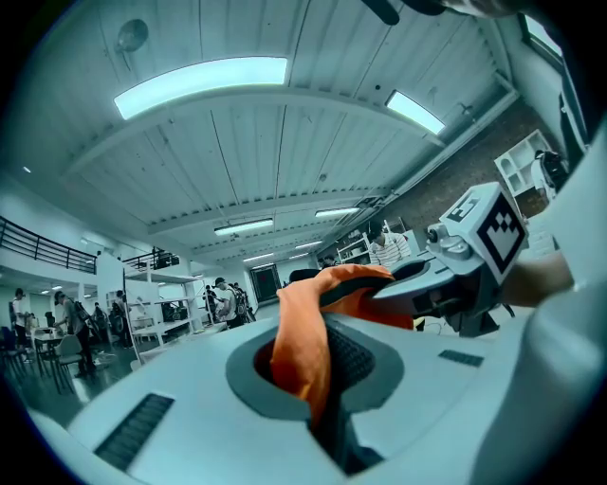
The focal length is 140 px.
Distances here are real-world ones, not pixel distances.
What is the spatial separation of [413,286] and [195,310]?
4.408 m

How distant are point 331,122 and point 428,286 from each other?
204.2cm

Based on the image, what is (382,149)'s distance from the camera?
2.078 m

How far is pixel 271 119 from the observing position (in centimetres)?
125.5

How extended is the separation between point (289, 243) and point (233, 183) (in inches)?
115.43

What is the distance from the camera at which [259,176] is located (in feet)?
6.771

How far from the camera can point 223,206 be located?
2.465m

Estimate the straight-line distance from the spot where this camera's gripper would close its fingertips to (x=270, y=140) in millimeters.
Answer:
1959

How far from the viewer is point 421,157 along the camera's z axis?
7.757 ft

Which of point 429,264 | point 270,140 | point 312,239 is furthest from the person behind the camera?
point 312,239

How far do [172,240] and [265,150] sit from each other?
3243mm

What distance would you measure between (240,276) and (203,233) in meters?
2.361

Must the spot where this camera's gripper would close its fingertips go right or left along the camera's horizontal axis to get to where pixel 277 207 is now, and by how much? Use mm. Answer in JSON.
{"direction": "left", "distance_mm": 560}

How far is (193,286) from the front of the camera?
123.05 inches

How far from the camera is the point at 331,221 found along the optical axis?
4.469 metres

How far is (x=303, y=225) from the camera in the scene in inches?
175.35

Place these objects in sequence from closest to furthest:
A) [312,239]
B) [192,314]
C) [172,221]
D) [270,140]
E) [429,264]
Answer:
1. [429,264]
2. [270,140]
3. [172,221]
4. [192,314]
5. [312,239]

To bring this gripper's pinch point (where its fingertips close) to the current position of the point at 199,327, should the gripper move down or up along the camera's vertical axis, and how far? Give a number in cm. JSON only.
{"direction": "down", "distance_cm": 217.8}

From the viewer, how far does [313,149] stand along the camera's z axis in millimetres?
1835

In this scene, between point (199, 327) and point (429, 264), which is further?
point (199, 327)

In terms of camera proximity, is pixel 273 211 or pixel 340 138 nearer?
pixel 340 138

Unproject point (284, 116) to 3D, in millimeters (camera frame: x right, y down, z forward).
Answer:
(-233, -1355, 1262)

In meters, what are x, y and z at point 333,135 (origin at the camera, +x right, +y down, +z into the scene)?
(0.379, -1.435, 1.675)

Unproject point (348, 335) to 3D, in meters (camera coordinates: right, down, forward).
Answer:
(0.026, 0.058, 0.076)

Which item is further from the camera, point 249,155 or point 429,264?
point 249,155

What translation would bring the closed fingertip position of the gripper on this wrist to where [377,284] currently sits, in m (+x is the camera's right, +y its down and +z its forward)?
(0.076, -0.002, 0.044)

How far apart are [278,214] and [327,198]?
3.995 feet
